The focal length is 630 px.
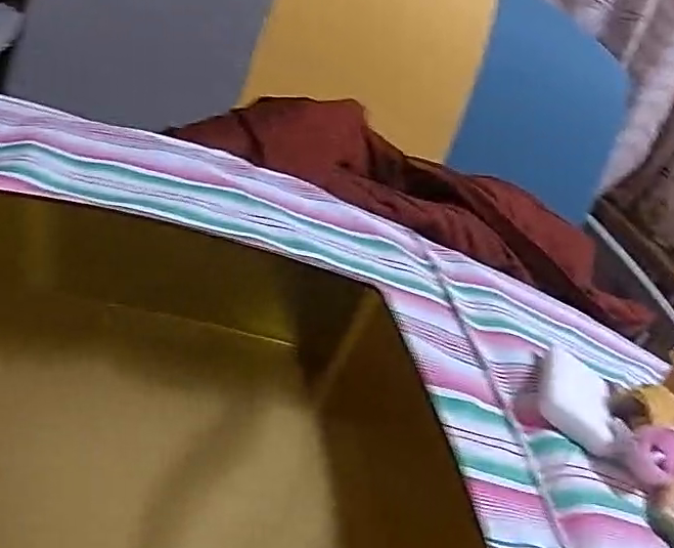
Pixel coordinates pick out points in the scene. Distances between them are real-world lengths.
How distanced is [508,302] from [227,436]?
364 mm

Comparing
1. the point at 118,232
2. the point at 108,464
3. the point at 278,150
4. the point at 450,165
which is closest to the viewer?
the point at 108,464

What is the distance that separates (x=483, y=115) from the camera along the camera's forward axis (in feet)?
3.743

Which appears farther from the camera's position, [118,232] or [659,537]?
[659,537]

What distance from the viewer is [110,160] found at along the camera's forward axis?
17.63 inches

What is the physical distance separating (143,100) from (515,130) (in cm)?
67.7

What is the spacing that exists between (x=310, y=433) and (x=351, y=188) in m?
0.425

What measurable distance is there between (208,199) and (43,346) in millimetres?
214

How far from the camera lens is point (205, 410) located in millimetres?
270

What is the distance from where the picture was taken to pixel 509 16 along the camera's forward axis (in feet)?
3.634

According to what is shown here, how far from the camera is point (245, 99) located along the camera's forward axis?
1021 millimetres

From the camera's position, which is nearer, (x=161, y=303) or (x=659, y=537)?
(x=161, y=303)

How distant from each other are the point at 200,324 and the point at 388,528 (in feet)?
0.465

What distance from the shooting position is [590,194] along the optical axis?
4.190ft

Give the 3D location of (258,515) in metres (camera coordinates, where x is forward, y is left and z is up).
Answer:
(0.234, 0.030, -0.095)

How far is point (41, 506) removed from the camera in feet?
0.630

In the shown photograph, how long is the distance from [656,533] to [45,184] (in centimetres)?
47.4

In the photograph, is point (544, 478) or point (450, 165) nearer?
point (544, 478)

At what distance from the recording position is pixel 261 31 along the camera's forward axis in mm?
988

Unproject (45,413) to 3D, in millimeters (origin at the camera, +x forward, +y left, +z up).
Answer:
(228, 117, -54)

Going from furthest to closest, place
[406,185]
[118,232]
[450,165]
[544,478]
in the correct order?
[450,165], [406,185], [544,478], [118,232]

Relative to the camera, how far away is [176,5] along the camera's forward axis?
93.9cm

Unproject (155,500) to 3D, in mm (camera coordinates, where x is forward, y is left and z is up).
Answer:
(217, 67, -84)
